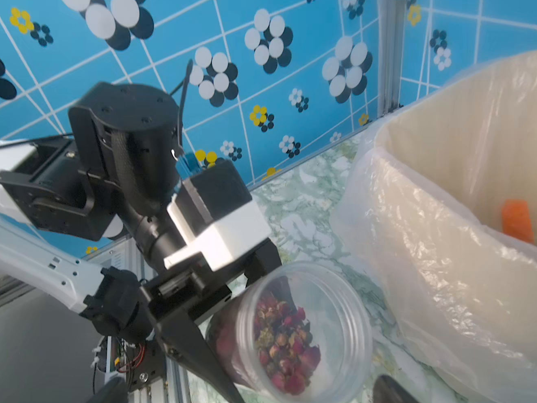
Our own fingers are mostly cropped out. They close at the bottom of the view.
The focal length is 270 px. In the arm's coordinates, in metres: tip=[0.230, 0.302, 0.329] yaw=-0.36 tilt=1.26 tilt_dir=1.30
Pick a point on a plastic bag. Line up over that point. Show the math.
Plastic bag: at (505, 310)
Where the gripper would land: below the image
Gap right in the image ≈ 0.133 m
Gap up in the image ≈ 0.051 m
Image right, in the arm's axes = (cos(yaw), sin(yaw)) = (cos(-0.36), sin(-0.36)) = (0.936, -0.352)
Image up, in the arm's axes = (-sin(yaw), cos(yaw)) = (0.352, 0.936)
Move = gap right × image right + gap up × image up = 0.133 × (0.936, -0.352) + 0.051 × (0.352, 0.936) = (0.142, 0.001) m
Target = tip + move = (0.230, 0.302) + (0.142, 0.001) = (0.372, 0.303) m
Distance to move = √(0.142² + 0.001²) = 0.142 m
Lined up before the move (within 0.02 m)? 0.142 ≥ 0.02, so no
